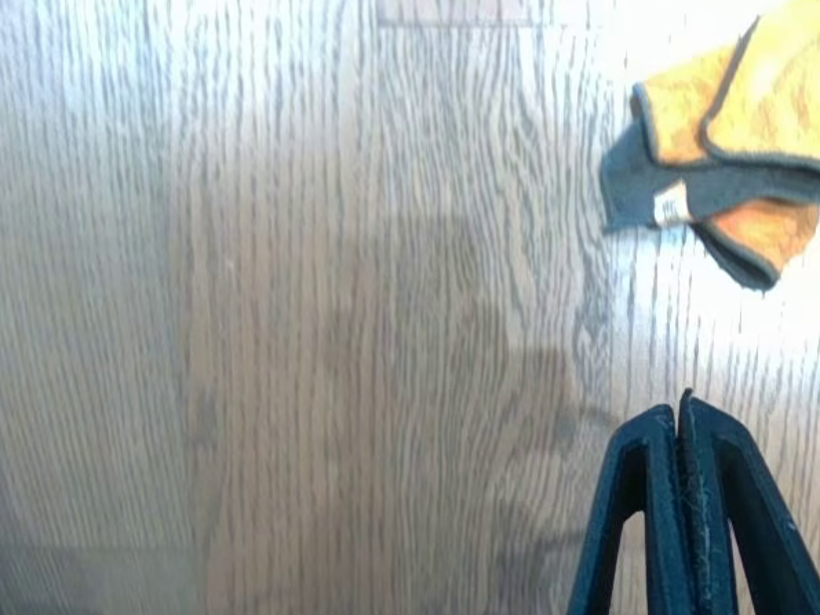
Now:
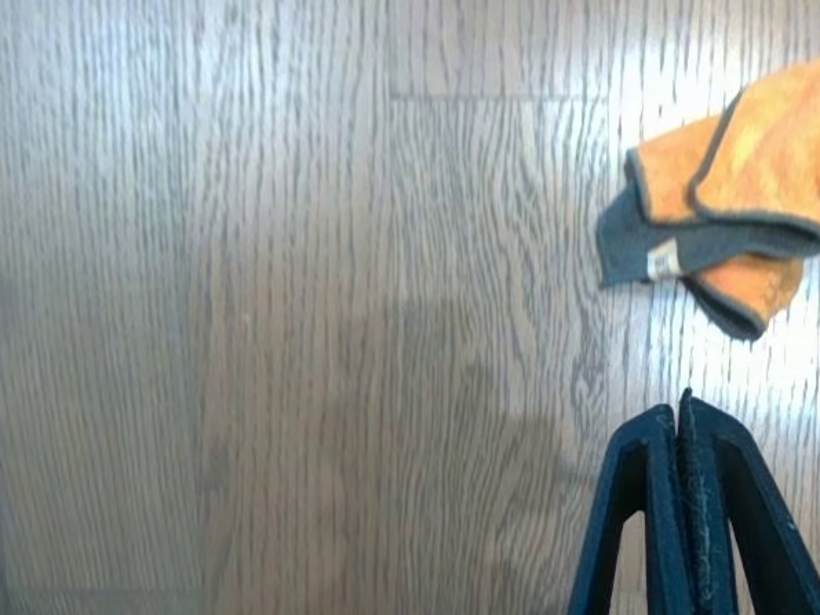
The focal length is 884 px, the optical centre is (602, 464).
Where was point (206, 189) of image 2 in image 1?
[182, 125]
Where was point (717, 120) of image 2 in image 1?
[731, 50]
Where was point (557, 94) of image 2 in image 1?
[558, 20]
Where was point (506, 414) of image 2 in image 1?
[505, 367]
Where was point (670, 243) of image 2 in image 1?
[679, 186]
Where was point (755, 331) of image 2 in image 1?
[768, 281]
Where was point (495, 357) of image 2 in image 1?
[493, 306]
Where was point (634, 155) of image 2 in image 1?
[641, 88]
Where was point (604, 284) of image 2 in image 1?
[608, 229]
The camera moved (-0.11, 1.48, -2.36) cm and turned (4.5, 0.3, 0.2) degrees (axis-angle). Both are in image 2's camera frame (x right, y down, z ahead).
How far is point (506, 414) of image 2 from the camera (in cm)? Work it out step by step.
Same point in image 1: (505, 367)
Lens distortion: small
Without the rotation = (505, 367) rotated by (-4.5, -0.3, -0.2) degrees = (501, 437)
Parallax in y = 437 - 414 = 23 px
Pixels from centre = 437 - 464 = -27 px
Depth = (focal length * move down - pixels from centre * move ahead) / parallax = (884 * 1.48 - (-27) * (-2.36)) / 23 = (1308.32 - 63.72) / 23 = 1244.6 / 23 = 54.1 cm
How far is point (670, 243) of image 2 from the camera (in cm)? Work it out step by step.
Same point in image 1: (679, 186)
Lens distortion: small
Without the rotation = (679, 186) rotated by (-4.5, -0.3, -0.2) degrees = (672, 260)
Parallax in y = 260 - 243 = 17 px
Pixels from centre = 260 - 464 = -204 px
Depth = (focal length * move down - pixels from centre * move ahead) / parallax = (884 * 1.48 - (-204) * (-2.36)) / 17 = (1308.32 - 481.44) / 17 = 826.88 / 17 = 48.6 cm
